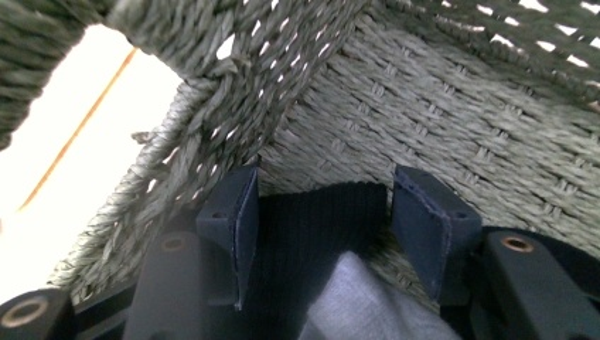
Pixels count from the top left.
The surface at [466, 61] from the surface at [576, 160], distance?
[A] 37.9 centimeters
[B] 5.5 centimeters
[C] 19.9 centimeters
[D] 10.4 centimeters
[B] 5.5 centimeters
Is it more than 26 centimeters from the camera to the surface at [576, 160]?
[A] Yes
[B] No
[B] No
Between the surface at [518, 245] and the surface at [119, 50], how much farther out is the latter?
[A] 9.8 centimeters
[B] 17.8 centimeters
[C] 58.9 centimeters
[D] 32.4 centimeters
[A] 9.8 centimeters
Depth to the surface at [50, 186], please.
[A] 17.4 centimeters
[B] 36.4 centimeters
[A] 17.4 centimeters
